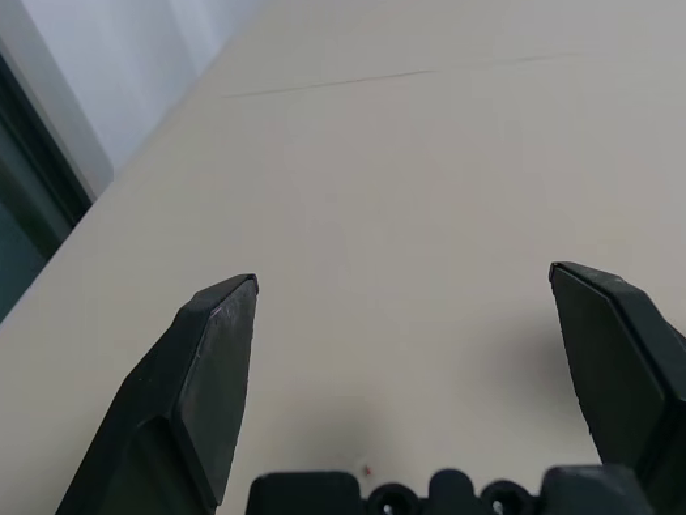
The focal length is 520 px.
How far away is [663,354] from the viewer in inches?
3.23

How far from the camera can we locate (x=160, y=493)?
8.0cm

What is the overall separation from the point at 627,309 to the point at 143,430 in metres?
0.09

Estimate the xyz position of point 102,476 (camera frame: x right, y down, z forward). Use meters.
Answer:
(-0.033, 0.030, 0.071)

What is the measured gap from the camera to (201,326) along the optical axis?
9.9 cm

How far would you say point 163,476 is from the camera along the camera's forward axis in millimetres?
81

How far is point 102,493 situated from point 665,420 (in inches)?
3.23

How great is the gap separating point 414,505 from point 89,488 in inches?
1.71

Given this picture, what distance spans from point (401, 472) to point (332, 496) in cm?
14.2

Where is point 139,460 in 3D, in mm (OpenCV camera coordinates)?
(-30, 30, 76)

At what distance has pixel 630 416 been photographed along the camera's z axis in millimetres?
85

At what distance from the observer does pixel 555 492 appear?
0.06 meters

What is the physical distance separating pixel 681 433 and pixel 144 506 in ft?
0.27

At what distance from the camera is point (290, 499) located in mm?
63

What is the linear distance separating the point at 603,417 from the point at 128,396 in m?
0.09

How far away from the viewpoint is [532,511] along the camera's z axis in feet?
0.20

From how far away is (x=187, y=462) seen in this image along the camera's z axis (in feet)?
0.27

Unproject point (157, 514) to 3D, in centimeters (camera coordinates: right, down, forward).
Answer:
(-2.8, 3.9, 7.9)
